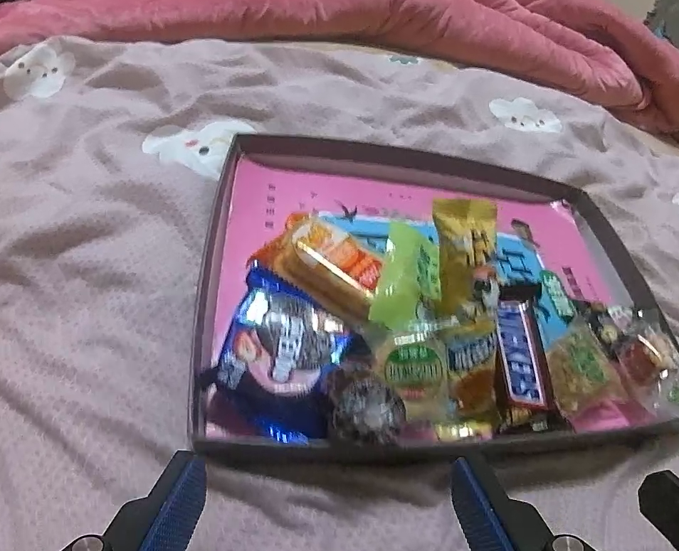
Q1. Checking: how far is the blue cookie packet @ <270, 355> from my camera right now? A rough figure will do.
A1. 180 millimetres

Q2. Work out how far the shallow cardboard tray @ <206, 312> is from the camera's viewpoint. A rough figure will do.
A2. 200 millimetres

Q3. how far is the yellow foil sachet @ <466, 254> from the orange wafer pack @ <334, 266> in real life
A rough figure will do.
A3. 68 millimetres

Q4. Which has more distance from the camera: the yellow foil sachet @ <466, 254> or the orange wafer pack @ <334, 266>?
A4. The orange wafer pack

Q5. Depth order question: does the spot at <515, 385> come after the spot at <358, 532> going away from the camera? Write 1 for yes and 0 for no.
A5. 1

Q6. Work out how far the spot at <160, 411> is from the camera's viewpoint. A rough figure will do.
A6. 175 millimetres

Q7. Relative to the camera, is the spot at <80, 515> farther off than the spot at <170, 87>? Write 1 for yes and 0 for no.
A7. 0

